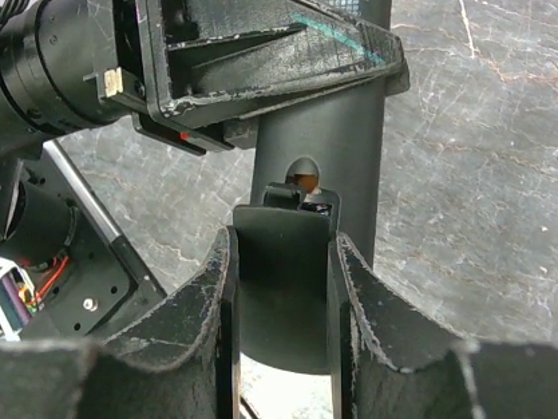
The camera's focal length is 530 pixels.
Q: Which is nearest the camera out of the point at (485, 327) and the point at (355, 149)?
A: The point at (355, 149)
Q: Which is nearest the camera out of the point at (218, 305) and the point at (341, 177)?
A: The point at (218, 305)
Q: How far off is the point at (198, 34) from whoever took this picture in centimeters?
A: 19.2 centimetres
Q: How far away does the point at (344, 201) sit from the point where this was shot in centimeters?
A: 17.5 centimetres
